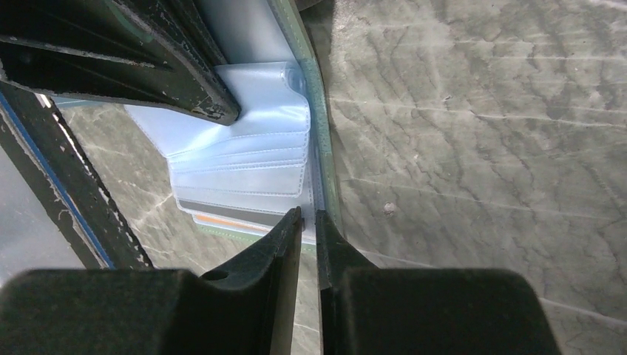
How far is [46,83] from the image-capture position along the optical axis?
114 mm

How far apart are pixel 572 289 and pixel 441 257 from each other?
0.049 m

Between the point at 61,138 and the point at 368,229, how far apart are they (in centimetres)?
25.4

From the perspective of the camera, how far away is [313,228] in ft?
0.524

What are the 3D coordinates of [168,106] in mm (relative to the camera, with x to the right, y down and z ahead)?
(-64, -30, 136)

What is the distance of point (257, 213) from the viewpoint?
0.547ft

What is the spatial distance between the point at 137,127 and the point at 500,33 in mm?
201

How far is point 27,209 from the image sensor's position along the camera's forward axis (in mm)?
344

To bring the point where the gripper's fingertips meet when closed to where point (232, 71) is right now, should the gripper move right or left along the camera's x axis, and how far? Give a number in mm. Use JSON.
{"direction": "left", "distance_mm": 29}

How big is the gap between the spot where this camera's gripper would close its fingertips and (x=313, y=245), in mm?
32

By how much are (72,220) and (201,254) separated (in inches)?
6.27

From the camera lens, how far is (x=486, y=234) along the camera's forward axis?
13.1 centimetres

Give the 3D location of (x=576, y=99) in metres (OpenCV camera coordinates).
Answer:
(0.081, -0.024, 0.099)

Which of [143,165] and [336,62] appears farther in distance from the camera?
[143,165]

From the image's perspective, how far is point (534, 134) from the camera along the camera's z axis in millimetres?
108

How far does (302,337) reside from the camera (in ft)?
0.722

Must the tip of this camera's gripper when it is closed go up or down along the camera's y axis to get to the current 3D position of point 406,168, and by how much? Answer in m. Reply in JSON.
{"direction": "up", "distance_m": 0.022}

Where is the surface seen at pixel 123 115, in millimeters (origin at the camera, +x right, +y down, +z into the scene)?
(-127, -39, 206)

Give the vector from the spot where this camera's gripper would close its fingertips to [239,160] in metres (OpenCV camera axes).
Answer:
(-0.033, -0.027, 0.009)

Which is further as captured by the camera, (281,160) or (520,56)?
(281,160)

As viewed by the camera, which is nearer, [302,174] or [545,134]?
[545,134]

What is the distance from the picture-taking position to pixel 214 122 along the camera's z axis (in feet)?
0.480

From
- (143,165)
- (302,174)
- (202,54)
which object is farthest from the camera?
(143,165)

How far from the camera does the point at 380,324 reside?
30 mm

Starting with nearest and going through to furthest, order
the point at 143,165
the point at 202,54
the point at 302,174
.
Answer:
the point at 202,54 → the point at 302,174 → the point at 143,165

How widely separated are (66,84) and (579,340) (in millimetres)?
226
